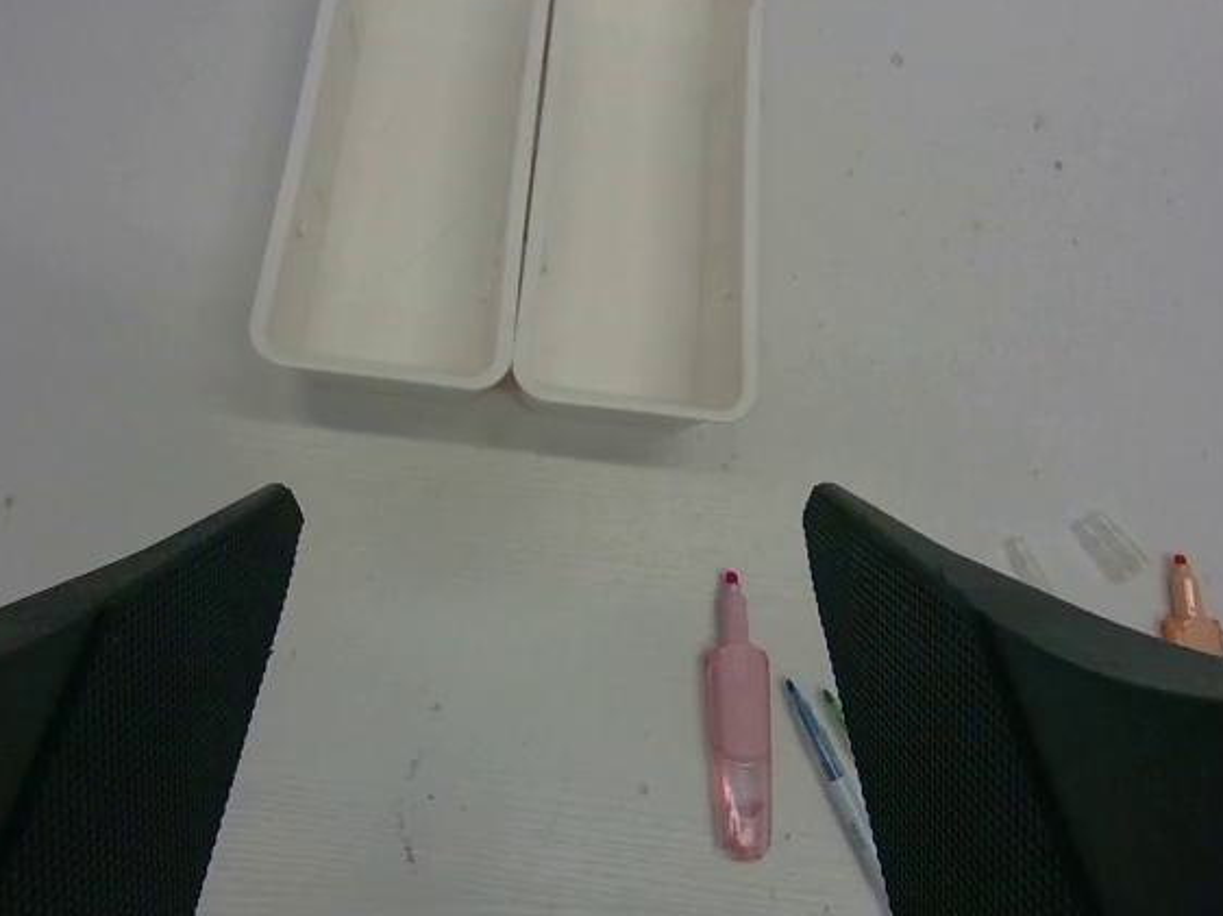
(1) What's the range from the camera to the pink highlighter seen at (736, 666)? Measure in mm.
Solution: Approx. 359 millimetres.
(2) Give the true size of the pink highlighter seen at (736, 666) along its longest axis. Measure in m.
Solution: Approx. 0.116 metres.
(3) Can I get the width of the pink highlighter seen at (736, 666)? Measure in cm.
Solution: Approx. 2.5 centimetres.
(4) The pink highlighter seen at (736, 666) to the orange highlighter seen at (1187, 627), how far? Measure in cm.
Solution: Approx. 23.4 centimetres.
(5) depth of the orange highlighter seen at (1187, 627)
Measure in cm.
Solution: Approx. 40.9 centimetres.
